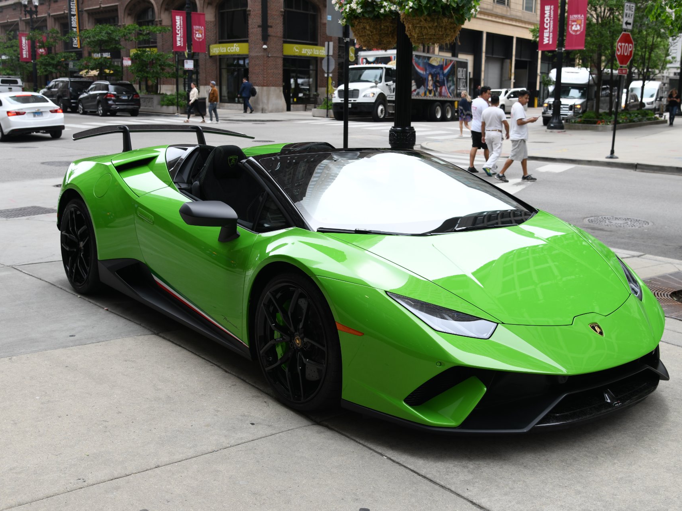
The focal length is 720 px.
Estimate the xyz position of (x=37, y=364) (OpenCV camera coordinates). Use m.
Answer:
(-1.82, 0.65, 4.37)

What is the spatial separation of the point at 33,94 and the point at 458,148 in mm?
13536

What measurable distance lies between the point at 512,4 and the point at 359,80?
1253 inches

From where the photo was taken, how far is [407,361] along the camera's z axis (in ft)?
10.3

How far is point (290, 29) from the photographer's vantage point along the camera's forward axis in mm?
44112

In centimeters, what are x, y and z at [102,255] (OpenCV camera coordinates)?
(-178, 0, 542)

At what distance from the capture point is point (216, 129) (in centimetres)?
622

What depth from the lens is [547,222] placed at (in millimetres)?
4410

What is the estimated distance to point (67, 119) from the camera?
3332cm

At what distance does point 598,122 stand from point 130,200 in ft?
87.2

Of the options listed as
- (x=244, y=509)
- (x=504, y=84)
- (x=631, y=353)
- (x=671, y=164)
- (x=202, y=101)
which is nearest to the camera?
(x=244, y=509)

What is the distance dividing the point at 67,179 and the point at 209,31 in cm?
4271

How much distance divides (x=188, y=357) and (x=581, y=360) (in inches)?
96.9

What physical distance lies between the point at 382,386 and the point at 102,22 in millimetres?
59543

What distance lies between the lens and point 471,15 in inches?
283

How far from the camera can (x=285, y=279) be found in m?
3.68

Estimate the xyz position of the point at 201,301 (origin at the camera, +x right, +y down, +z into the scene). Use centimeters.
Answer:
(-85, 28, 442)

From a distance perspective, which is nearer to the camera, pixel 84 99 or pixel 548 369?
pixel 548 369

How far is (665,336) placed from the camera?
16.6 ft

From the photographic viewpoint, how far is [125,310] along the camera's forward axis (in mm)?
5542

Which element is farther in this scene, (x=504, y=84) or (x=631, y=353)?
(x=504, y=84)

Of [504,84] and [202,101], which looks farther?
[504,84]

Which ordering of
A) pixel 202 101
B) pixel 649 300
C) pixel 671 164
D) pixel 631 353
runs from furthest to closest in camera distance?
pixel 202 101 > pixel 671 164 > pixel 649 300 > pixel 631 353
